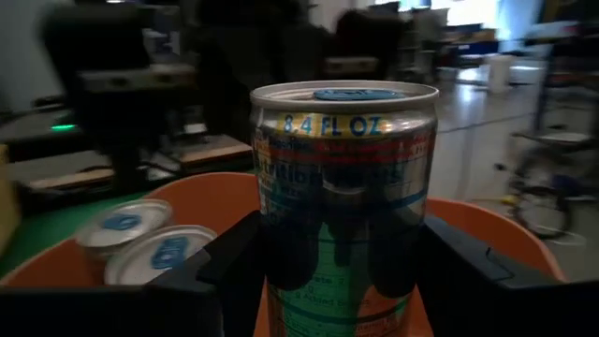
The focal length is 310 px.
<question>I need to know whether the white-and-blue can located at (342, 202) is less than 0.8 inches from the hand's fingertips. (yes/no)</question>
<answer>no</answer>
